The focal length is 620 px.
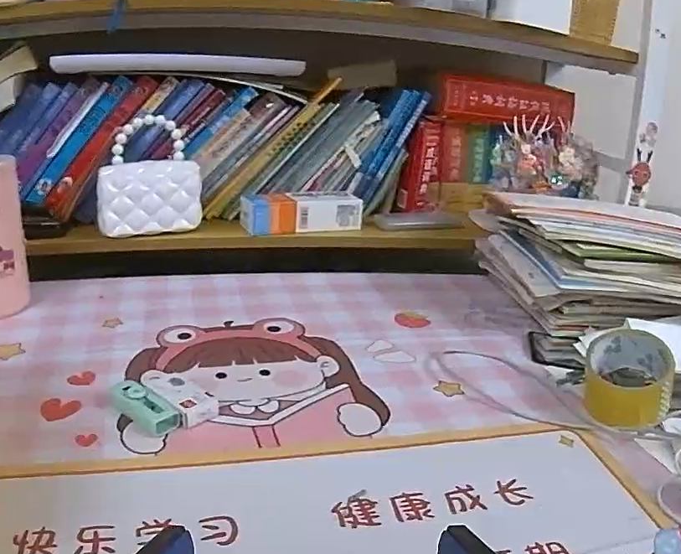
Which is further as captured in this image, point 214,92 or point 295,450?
point 214,92

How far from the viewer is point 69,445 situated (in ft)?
1.310

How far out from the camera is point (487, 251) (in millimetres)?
770

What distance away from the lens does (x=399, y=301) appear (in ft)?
2.282

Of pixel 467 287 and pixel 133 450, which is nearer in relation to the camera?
pixel 133 450

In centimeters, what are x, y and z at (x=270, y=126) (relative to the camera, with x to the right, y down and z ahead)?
(-8.6, -19.2, 77.8)

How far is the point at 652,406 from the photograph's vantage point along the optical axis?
18.25 inches

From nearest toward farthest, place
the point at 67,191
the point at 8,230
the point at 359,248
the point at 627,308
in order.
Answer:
the point at 8,230, the point at 627,308, the point at 67,191, the point at 359,248

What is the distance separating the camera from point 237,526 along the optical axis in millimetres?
344

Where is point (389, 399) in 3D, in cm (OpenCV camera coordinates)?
(3.9, 9.8, 49.8)

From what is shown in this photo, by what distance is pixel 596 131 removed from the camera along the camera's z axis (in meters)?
0.922

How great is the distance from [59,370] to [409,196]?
20.54 inches

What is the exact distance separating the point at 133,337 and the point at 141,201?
206mm

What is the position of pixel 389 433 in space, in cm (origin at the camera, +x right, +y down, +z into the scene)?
(3.7, 11.5, 45.1)

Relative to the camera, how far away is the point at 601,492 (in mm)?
398

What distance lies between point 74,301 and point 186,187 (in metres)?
0.189

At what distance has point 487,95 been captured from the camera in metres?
0.846

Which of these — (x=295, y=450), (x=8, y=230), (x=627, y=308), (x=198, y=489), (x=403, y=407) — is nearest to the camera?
(x=198, y=489)

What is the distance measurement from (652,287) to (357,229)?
1.212ft

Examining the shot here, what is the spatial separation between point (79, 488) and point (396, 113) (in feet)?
2.048

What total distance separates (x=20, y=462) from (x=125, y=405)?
91mm

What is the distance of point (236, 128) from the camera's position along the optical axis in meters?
0.766

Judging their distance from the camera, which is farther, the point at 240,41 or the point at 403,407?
the point at 240,41
